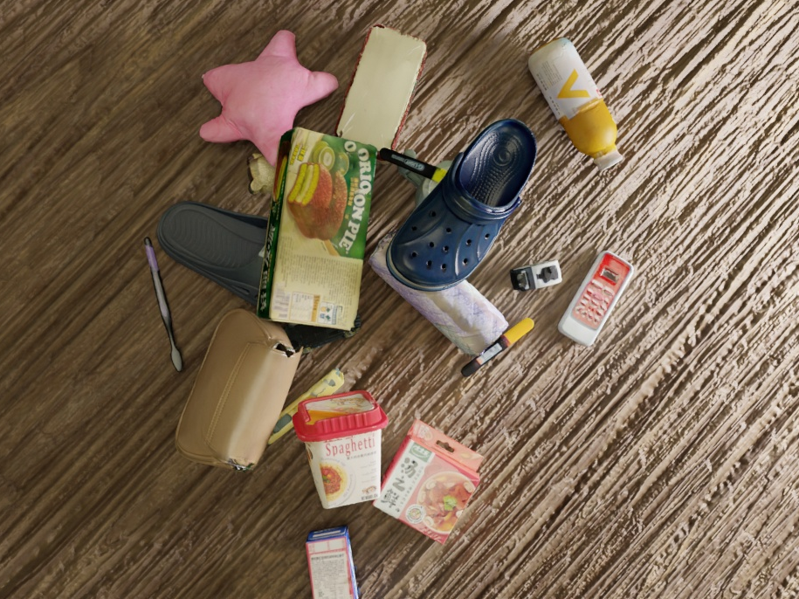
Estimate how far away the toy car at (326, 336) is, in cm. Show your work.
Edges: (285, 332), (361, 323)
Real size: about 10.5 cm
Size in the image = sqrt((361 - 285)^2 + (332 - 323)^2) = 77 px
Focal length: about 800 px
Distance = focal length * real size / size in the image = 800 * 10.5 / 77 = 109.1 cm
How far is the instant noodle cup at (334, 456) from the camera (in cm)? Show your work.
Edges: (340, 393), (340, 507)
Real size: about 14.9 cm
Size in the image = 507 - 393 = 114 px
Distance = focal length * real size / size in the image = 800 * 14.9 / 114 = 104.6 cm
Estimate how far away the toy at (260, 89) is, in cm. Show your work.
Edges: (293, 33), (205, 141)
Real size: about 18.7 cm
Size in the image = sqrt((293 - 205)^2 + (141 - 33)^2) = 139 px
Distance = focal length * real size / size in the image = 800 * 18.7 / 139 = 107.6 cm
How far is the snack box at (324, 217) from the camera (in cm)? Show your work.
Edges: (330, 135), (305, 325)
Real size: about 24.3 cm
Size in the image = sqrt((330 - 305)^2 + (325 - 135)^2) = 192 px
Distance = focal length * real size / size in the image = 800 * 24.3 / 192 = 101.2 cm
